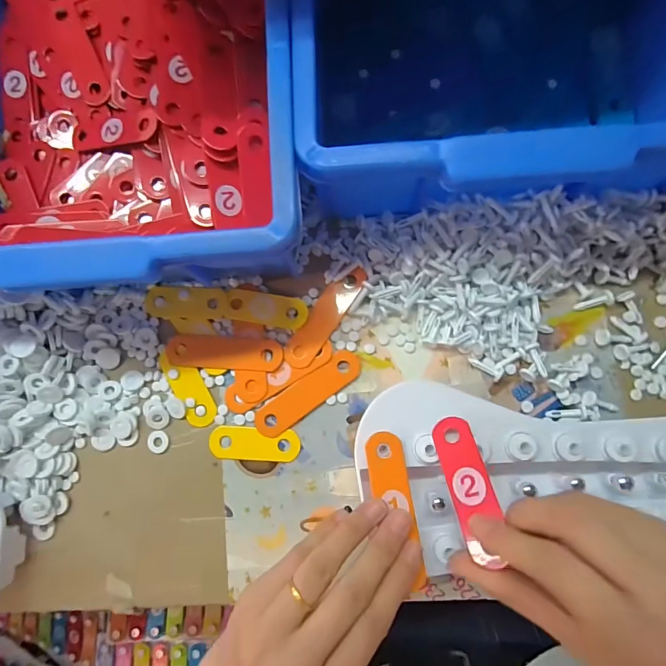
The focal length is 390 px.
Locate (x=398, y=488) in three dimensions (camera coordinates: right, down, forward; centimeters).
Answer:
(3.9, 9.2, 23.0)

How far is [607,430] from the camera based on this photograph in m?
0.234

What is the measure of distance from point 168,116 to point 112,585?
1.070ft

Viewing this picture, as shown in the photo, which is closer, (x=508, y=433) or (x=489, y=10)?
(x=508, y=433)

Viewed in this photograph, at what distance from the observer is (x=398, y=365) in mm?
280

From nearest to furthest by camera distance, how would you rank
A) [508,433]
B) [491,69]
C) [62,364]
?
[508,433] → [62,364] → [491,69]

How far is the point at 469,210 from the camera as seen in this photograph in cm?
25.5

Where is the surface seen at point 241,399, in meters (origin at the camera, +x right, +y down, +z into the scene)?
(-0.066, 0.048, 0.278)

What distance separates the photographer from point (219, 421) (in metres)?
0.278

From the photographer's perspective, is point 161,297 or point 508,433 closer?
point 508,433

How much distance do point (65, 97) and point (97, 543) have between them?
1.086 ft

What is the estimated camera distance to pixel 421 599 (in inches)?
10.13

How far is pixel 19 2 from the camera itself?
0.972 ft

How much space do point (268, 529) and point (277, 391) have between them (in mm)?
96

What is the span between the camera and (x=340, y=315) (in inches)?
11.22

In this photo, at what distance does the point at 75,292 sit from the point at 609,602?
1.132 ft

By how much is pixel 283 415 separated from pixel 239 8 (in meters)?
0.267

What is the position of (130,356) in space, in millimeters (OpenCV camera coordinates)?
(-153, 18, 289)

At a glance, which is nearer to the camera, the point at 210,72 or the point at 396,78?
the point at 210,72

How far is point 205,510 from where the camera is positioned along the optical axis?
0.272 meters

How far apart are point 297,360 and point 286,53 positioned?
0.593ft

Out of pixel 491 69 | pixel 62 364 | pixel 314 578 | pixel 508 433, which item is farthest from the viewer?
pixel 491 69

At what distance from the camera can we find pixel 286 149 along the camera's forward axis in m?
0.201
